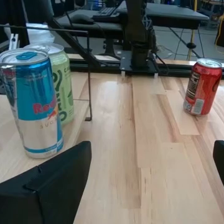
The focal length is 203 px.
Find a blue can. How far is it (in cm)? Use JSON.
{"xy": [32, 103], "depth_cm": 22.3}
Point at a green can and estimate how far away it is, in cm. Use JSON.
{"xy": [61, 81], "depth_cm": 29.3}
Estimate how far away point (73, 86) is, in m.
0.562
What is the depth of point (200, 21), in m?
1.018
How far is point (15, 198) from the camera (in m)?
0.051
